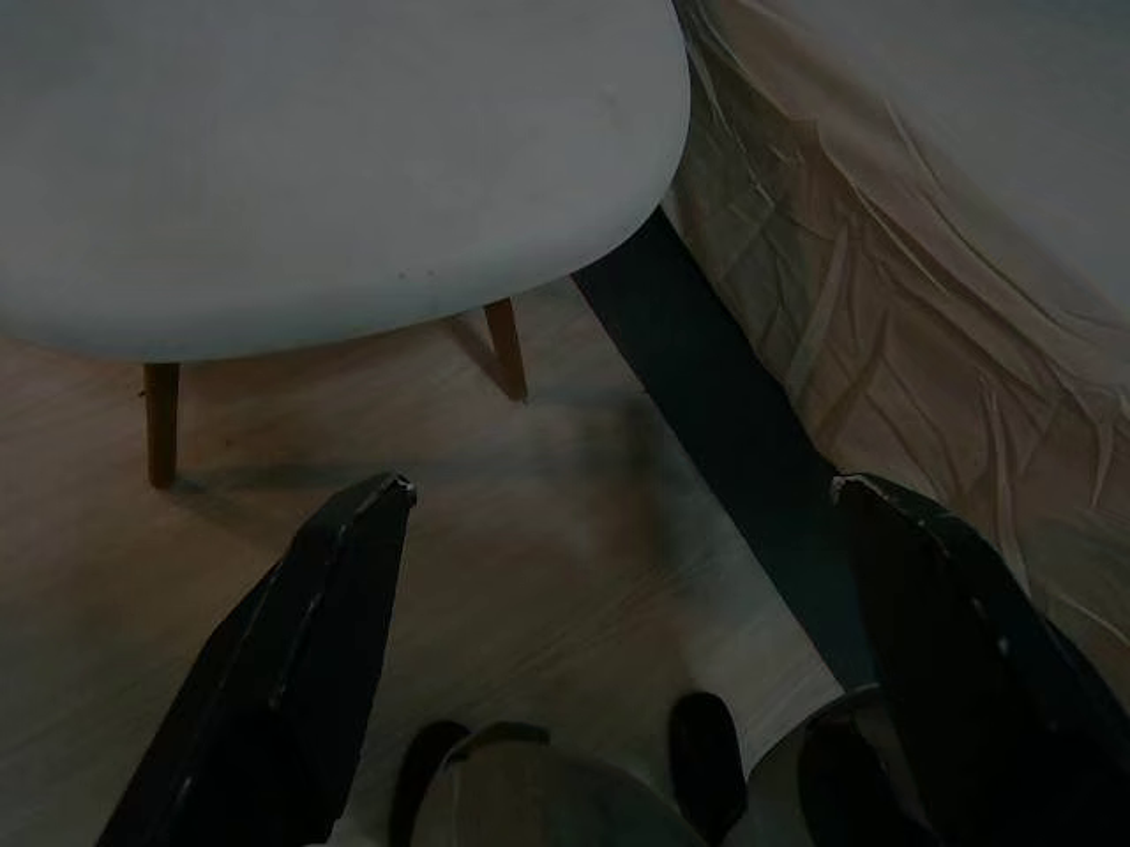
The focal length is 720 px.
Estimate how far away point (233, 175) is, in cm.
35.4
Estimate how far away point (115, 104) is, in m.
0.35
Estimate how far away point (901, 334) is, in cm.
51.6
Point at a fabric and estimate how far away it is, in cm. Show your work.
Position in the image: (947, 357)
Edge pixels: (815, 445), (1028, 224)
Size in pixels = √((1028 − 815)² + (445 − 224)²) = 307 px
Physical size ≈ 23.2 cm
Distance = focal length × physical size / size in pixels = 720 × 23.2 / 307 = 54.4 cm
